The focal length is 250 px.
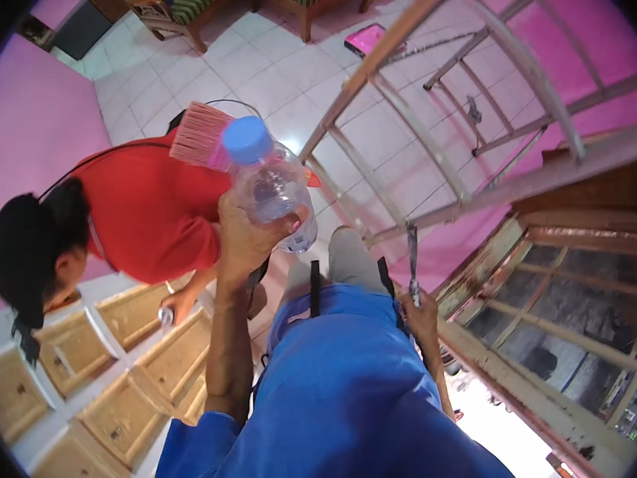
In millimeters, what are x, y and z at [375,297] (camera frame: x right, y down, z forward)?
(120, 125, 503)

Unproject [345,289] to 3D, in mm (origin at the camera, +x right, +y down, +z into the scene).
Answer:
(58, 110, 523)

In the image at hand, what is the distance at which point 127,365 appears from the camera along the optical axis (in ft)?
1.570

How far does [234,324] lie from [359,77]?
560mm

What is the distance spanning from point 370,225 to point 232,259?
106.0 cm

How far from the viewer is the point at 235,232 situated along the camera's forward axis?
23.7 cm

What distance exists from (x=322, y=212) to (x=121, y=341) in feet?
3.470

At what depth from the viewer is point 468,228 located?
1033 millimetres

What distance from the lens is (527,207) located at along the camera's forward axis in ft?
2.450

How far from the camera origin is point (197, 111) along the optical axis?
0.186 m

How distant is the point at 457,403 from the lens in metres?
1.061

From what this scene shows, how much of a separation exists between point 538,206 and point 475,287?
497 mm

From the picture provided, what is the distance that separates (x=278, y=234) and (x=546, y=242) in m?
1.344

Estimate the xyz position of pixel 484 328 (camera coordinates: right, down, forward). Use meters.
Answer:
(0.854, 0.459, 0.991)

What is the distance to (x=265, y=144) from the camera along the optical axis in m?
0.154

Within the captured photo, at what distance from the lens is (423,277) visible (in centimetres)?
97.3

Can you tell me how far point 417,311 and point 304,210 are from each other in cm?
28.7

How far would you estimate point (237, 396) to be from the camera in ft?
0.909
